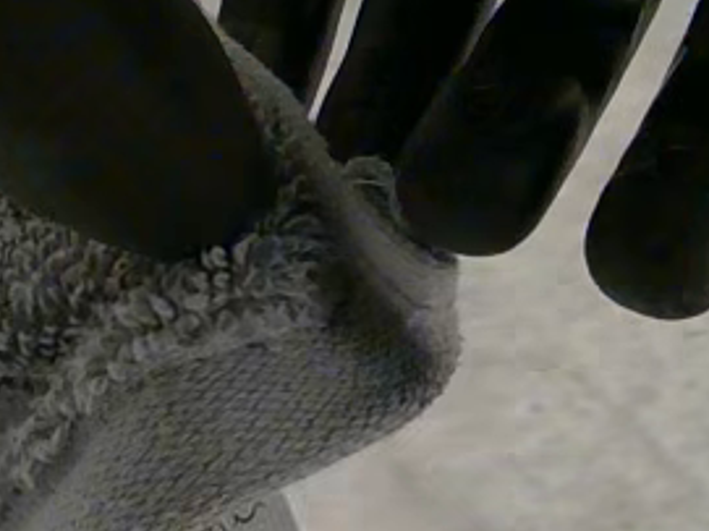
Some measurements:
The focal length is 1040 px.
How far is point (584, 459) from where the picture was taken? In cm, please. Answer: 69.6
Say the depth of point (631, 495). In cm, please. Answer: 68.7
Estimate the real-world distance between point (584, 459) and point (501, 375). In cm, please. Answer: 8.0
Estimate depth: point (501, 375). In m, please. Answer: 0.712
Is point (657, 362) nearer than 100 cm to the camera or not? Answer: yes
